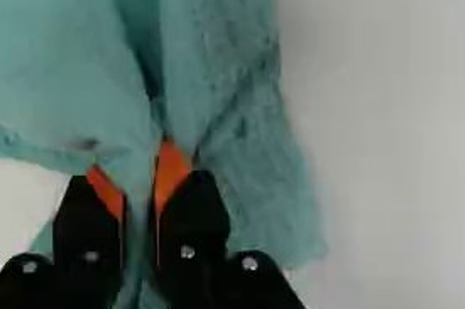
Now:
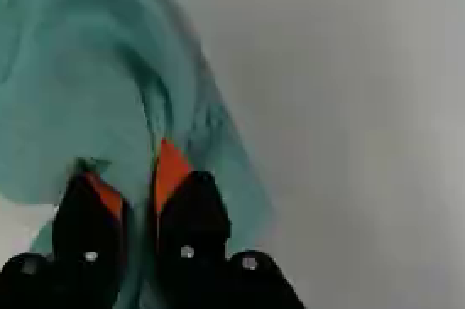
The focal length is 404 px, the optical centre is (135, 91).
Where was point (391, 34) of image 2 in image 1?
out of view
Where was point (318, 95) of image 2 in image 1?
out of view
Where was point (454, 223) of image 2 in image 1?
out of view
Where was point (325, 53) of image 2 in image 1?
out of view
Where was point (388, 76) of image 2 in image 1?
out of view
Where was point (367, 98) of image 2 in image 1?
out of view
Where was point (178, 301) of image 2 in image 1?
on the gripper
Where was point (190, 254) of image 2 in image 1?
on the gripper
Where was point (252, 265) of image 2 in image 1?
on the gripper
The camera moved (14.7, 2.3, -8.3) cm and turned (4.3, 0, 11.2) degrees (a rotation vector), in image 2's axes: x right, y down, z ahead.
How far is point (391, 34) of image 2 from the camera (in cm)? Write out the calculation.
Same point in image 1: out of view, so can't triangulate
Estimated depth: about 22.6 cm
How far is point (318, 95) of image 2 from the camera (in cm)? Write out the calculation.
Same point in image 1: out of view, so can't triangulate
Estimated depth: about 23.5 cm
